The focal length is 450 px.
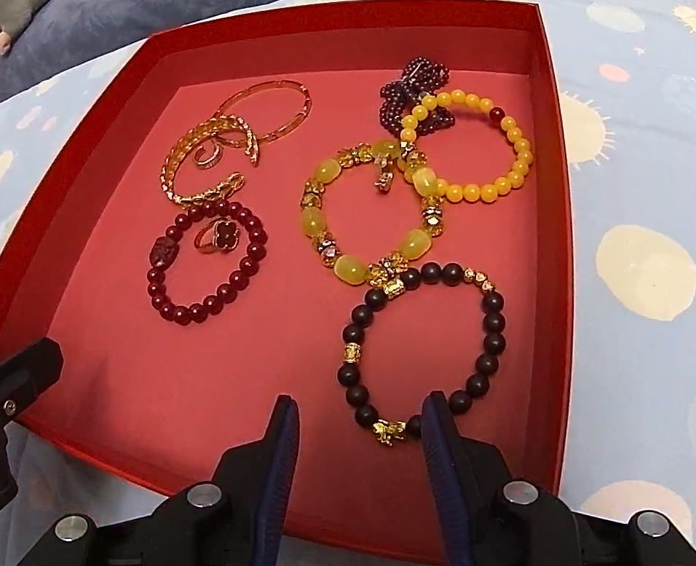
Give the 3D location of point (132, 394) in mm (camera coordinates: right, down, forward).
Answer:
(-94, 47, 176)

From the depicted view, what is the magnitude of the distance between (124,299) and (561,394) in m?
0.193

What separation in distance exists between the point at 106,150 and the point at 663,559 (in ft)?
0.979

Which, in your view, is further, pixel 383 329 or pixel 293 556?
pixel 383 329

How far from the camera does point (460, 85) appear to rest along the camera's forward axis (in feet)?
0.755

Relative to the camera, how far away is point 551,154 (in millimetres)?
160

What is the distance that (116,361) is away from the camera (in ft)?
0.610

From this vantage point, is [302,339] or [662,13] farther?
[662,13]

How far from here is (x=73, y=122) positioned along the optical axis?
319 mm

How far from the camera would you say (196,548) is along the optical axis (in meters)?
0.062

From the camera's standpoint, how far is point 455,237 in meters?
0.182

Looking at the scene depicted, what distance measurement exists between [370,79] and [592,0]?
209 millimetres

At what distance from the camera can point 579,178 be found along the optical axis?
0.185m

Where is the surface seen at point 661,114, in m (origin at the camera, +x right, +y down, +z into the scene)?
(0.176, -0.098, 0.197)

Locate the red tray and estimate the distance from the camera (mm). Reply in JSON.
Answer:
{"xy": [552, 116], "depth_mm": 160}

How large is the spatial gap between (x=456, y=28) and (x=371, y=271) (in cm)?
15.0

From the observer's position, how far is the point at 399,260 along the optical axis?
0.178 m

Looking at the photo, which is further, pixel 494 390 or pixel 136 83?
pixel 136 83
